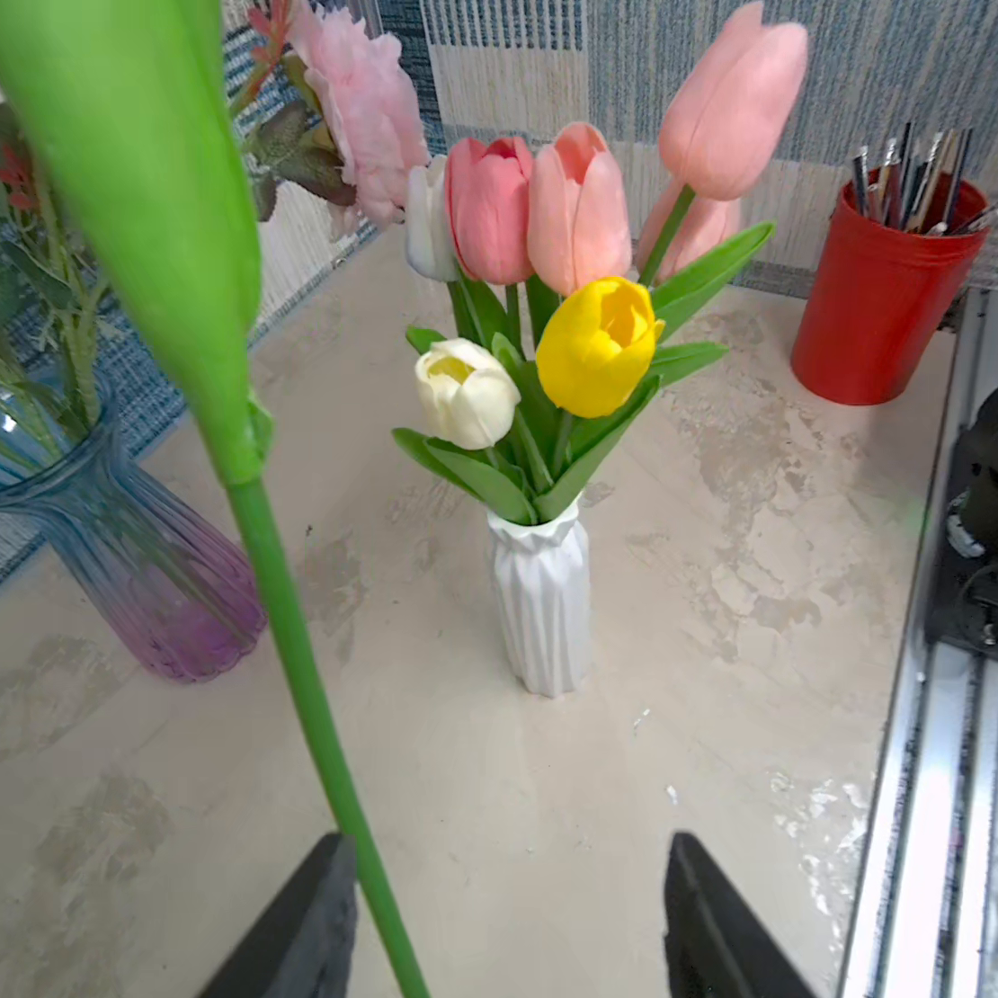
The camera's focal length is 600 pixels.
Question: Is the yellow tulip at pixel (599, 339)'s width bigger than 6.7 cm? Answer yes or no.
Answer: no

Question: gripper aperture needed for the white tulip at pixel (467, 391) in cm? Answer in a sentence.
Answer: In reality, the white tulip at pixel (467, 391) is 3.5 cm wide.

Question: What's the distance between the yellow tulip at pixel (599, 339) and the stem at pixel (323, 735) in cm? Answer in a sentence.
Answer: A straight line from the yellow tulip at pixel (599, 339) to the stem at pixel (323, 735) would be 12.0 cm long.

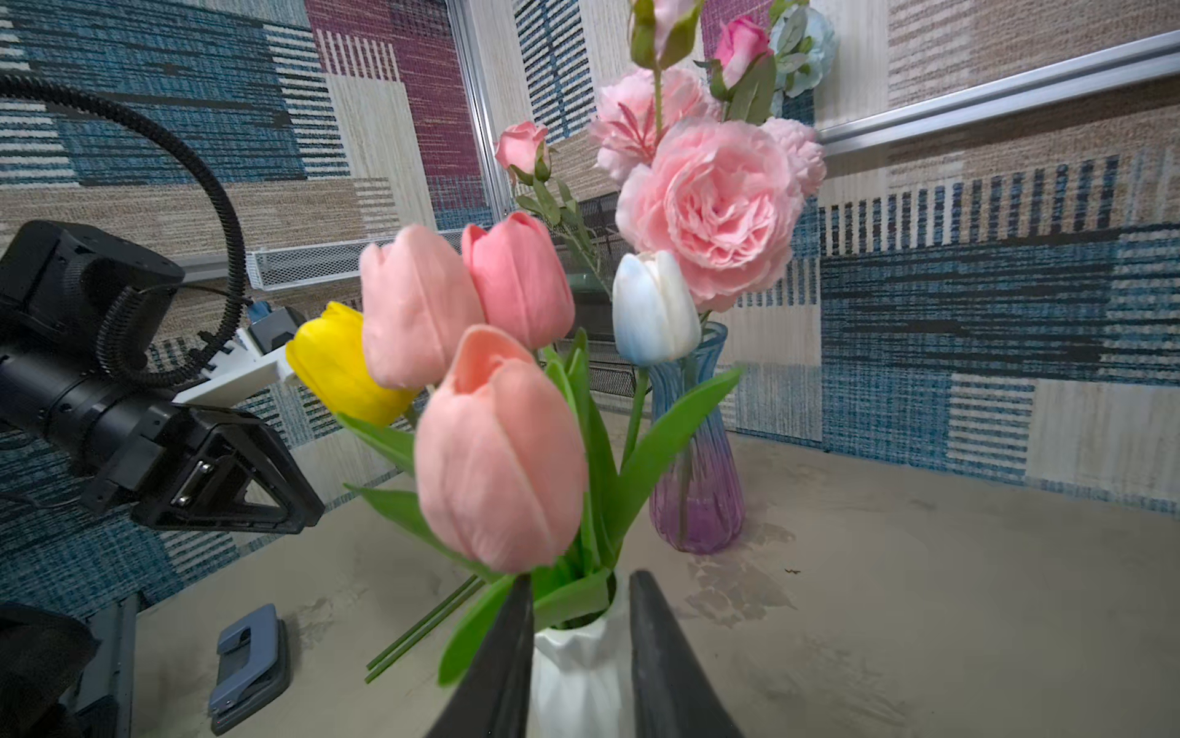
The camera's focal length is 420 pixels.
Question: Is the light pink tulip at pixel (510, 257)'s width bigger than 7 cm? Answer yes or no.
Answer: no

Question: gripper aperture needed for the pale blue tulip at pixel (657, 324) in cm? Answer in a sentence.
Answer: In reality, the pale blue tulip at pixel (657, 324) is 3.1 cm wide.

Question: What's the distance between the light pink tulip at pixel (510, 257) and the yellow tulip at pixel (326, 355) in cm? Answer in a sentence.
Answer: A straight line from the light pink tulip at pixel (510, 257) to the yellow tulip at pixel (326, 355) would be 6.8 cm long.

